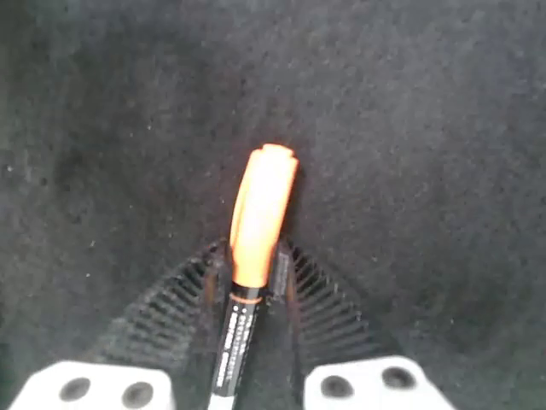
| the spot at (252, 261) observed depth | 12.5 cm |
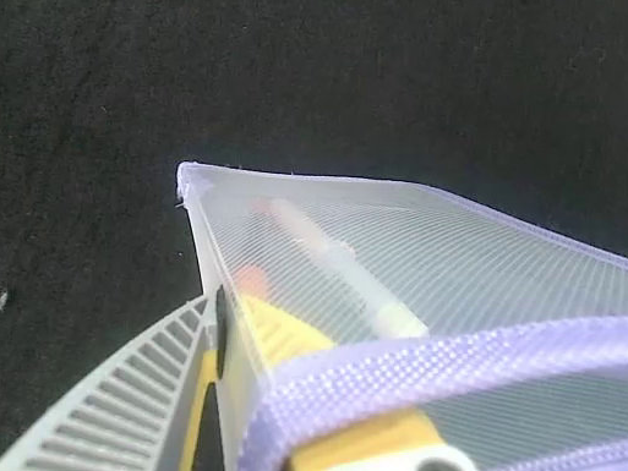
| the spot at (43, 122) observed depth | 24.5 cm |
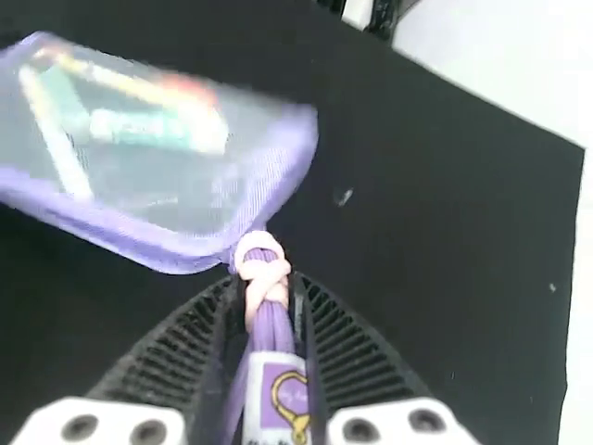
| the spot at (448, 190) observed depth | 43.7 cm |
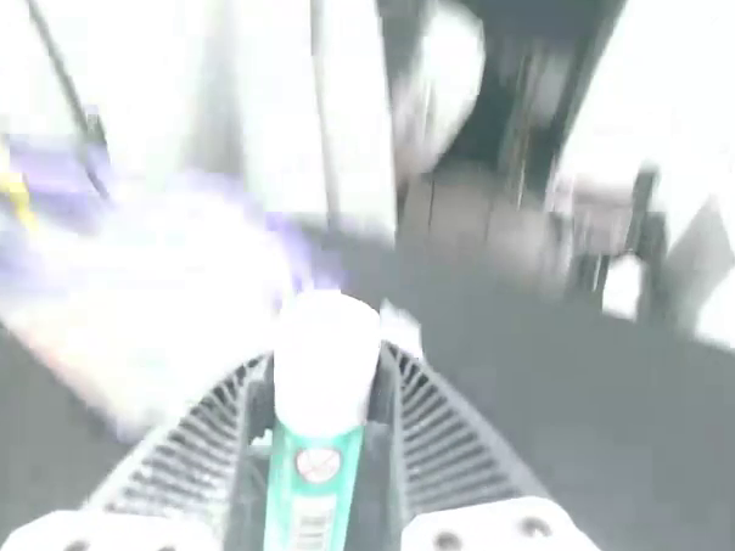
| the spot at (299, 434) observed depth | 12.1 cm |
